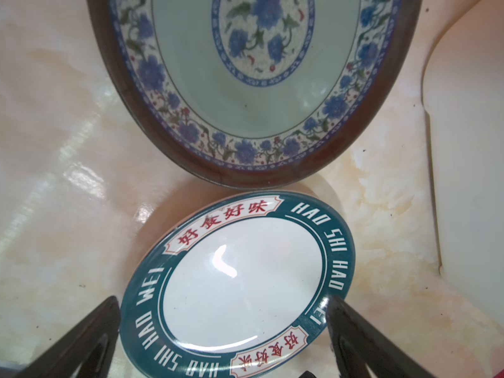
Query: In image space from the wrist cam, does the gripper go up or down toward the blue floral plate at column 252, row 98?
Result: up
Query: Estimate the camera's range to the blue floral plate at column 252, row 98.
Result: 11.6 centimeters
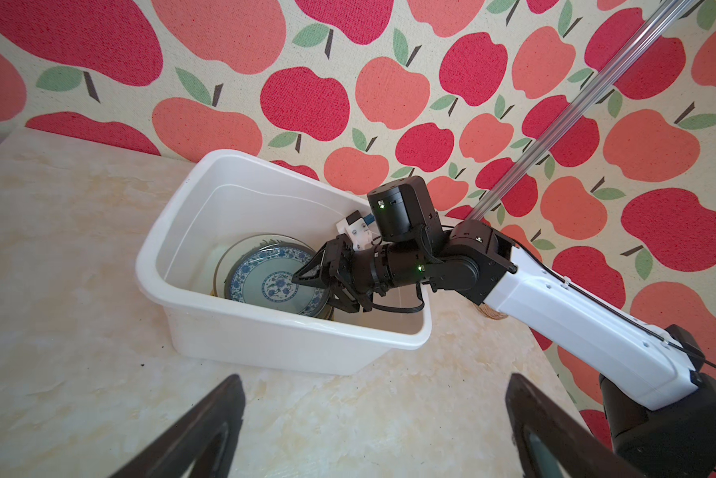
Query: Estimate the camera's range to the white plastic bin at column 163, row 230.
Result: 26.4 centimeters
